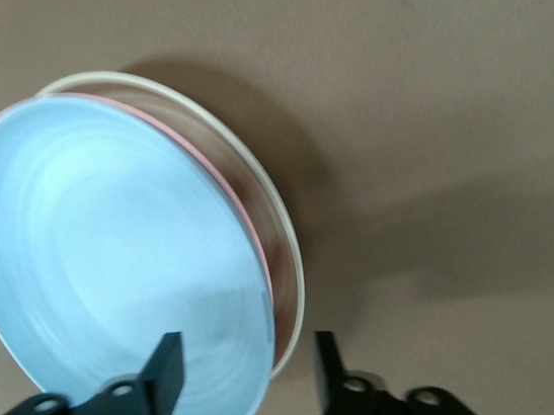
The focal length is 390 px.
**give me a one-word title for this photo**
plates

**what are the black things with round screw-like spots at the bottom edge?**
they look like the fingers of the gripper.

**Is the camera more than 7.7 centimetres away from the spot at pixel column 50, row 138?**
yes

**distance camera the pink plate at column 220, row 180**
around 17 centimetres

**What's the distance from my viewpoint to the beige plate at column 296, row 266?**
around 18 centimetres

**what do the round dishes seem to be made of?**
they look like they're made of plastic.

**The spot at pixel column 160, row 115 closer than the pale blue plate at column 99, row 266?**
yes

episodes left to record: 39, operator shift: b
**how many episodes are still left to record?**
39 episodes

